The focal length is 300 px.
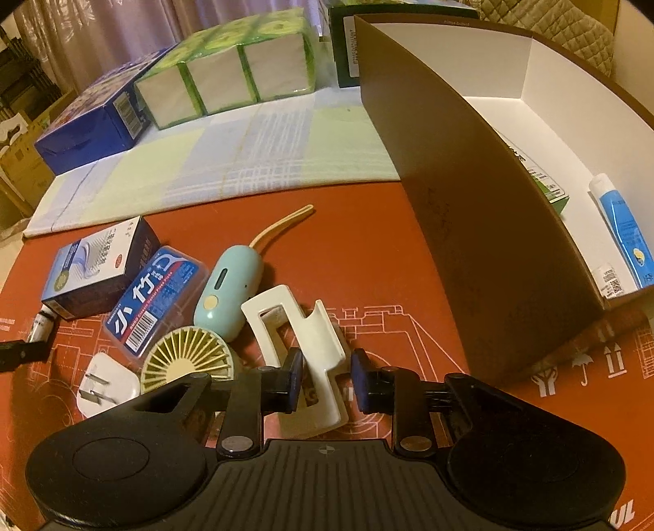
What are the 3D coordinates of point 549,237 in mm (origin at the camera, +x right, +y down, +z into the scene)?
(68, -14, 74)

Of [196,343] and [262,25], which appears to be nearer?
[196,343]

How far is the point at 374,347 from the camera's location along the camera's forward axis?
0.589 ft

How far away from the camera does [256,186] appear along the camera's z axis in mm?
263

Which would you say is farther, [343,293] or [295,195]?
[295,195]

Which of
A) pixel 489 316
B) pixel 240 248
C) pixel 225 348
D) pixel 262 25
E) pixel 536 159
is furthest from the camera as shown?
pixel 262 25

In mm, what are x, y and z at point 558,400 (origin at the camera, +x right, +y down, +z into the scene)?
(145, 74, 140)

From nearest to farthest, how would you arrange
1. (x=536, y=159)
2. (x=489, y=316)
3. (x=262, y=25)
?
1. (x=489, y=316)
2. (x=536, y=159)
3. (x=262, y=25)

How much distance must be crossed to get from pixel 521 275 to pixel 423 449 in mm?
74

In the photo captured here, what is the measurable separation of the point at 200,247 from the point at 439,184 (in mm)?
188

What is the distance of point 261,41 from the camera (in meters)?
0.281

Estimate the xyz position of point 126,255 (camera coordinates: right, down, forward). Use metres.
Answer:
(-0.151, -0.021, 0.196)

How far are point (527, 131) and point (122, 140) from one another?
21.53 inches

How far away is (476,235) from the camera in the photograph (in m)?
0.129

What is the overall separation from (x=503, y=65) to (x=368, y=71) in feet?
0.653

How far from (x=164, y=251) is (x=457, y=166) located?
198mm

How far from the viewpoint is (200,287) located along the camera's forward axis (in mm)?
193

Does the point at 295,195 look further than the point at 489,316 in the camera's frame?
Yes

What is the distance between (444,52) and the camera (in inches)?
10.24

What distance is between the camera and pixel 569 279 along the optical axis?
68 millimetres

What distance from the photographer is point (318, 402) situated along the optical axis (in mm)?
126

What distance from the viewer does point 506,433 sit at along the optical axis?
0.181ft

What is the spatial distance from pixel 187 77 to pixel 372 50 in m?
0.254
